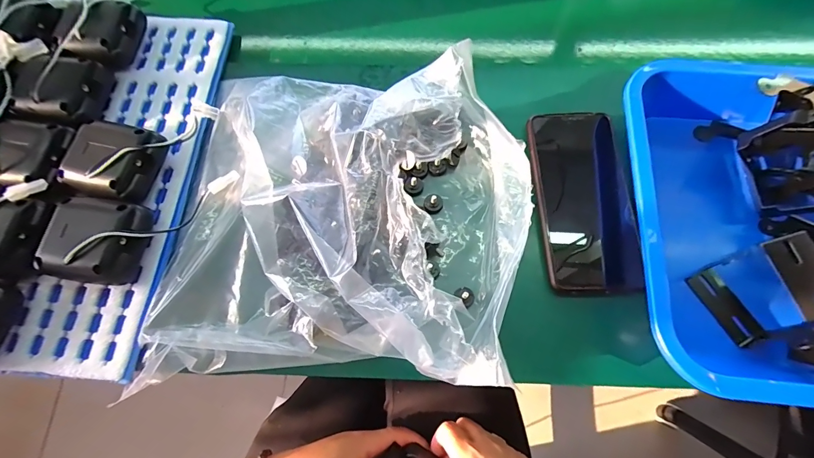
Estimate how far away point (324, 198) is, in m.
0.229
